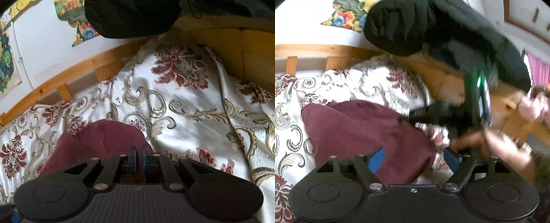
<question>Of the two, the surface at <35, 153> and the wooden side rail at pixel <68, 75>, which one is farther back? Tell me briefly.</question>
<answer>Probably the wooden side rail at pixel <68, 75>.</answer>
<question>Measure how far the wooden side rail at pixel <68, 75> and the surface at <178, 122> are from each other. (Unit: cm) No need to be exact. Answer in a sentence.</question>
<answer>I get 48 cm.</answer>
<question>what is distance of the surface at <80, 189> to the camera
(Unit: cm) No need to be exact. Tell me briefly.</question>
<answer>About 5 cm.</answer>
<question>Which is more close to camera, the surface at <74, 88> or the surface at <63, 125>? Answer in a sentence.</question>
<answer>The surface at <63, 125> is closest.</answer>
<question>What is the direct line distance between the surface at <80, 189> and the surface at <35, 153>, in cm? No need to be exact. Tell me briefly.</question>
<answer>46 cm or so.</answer>
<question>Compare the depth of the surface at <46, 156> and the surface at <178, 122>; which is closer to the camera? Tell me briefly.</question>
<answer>the surface at <178, 122></answer>
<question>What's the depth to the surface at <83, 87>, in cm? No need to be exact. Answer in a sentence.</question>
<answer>The depth is 52 cm.</answer>
